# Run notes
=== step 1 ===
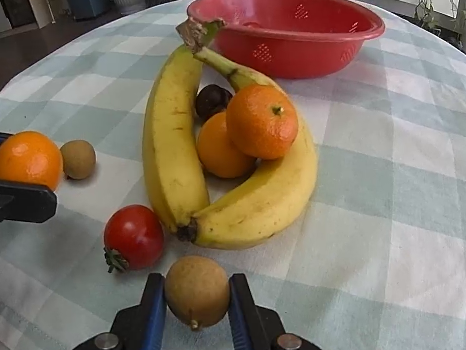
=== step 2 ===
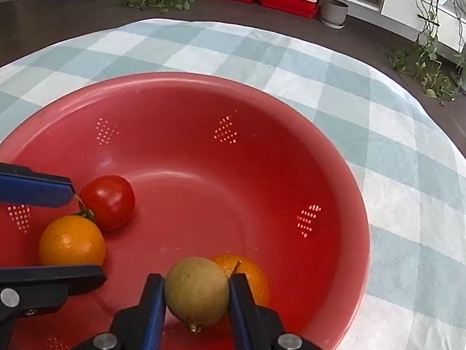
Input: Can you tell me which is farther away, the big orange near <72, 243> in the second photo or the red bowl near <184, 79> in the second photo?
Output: the red bowl
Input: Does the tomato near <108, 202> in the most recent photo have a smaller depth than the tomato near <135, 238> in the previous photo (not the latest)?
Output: nope
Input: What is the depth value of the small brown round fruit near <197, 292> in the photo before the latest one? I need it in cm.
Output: 10.5cm
